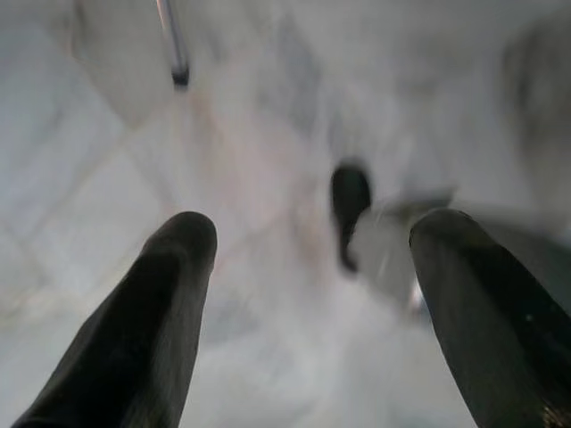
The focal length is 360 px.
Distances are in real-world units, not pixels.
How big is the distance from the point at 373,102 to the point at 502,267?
57.0 centimetres

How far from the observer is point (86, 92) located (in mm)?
599

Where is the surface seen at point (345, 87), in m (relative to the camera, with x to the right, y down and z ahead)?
(0.102, -0.214, 0.593)

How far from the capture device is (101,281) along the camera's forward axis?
0.62 meters

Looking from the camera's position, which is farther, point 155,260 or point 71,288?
point 71,288

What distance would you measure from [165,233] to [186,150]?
0.55 m

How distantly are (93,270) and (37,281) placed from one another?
10.4 centimetres

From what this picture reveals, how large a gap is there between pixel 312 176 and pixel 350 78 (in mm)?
175

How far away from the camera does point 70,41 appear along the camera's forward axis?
593 mm

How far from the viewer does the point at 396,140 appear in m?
0.60

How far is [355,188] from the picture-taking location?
1.968 ft

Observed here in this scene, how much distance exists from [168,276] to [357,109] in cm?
57.8

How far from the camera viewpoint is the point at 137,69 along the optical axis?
59.2cm

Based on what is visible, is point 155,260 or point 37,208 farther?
point 37,208

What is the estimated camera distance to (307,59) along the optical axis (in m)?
0.59

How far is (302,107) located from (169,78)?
0.748 feet

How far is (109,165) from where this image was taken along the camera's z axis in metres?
0.61

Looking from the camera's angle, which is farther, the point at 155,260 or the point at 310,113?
the point at 310,113

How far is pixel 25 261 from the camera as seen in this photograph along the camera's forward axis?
24.62 inches

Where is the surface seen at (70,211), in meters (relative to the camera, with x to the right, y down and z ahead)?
(-0.371, -0.008, 0.617)

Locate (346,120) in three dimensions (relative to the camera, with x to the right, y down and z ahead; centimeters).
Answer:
(10.4, -15.9, 59.6)
